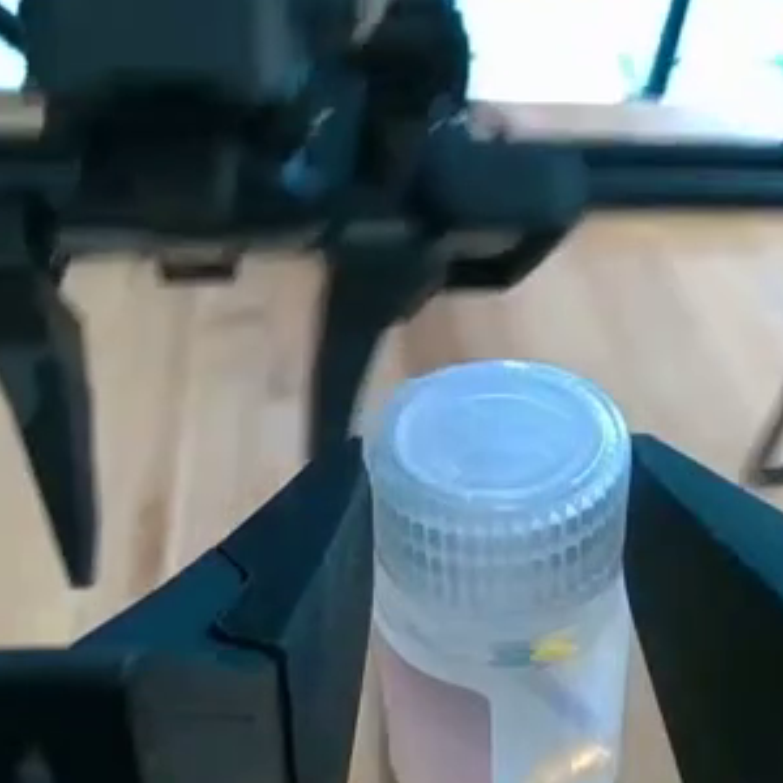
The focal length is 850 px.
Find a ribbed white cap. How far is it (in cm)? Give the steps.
Location: (499, 439)
Edges: (498, 361), (498, 612)
Size in the image = 612 - 361 = 251 px
Physical size: about 3.1 cm
Distance = focal length * physical size / size in the image = 850 * 3.1 / 251 = 10.5 cm
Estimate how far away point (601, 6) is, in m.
3.052
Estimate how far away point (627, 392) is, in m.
0.471
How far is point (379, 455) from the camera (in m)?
0.101
